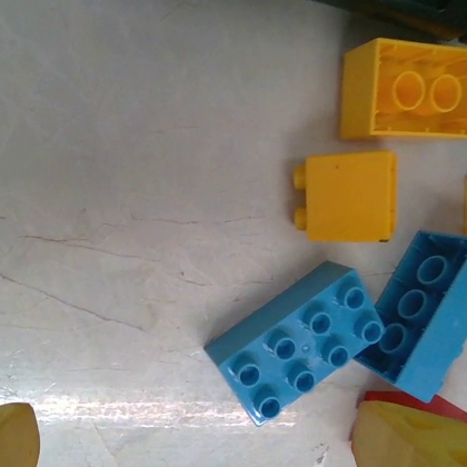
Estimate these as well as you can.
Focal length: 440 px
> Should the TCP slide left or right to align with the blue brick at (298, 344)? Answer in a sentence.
With respect to the fingers, the blue brick at (298, 344) is located on the right.
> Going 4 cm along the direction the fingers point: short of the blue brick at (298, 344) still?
yes
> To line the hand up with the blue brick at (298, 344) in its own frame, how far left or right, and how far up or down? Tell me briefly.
The gripper should go 3.9 cm right and 2.7 cm down.
